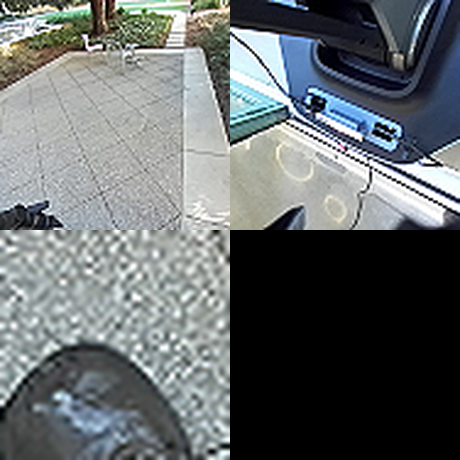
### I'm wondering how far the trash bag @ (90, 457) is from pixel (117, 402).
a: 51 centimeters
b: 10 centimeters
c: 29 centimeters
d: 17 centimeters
b

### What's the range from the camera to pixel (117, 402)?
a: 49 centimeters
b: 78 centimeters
b

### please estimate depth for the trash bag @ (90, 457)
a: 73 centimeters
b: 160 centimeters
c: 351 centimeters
a

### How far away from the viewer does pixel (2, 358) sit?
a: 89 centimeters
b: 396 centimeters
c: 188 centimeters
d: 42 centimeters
a

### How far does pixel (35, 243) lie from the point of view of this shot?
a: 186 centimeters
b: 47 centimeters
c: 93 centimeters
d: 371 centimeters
c

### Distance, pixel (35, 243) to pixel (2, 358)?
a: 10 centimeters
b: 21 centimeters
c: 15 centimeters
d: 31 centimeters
b

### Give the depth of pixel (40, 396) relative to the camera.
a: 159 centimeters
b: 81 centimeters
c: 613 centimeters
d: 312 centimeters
b

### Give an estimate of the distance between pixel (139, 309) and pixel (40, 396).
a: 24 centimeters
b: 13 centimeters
a

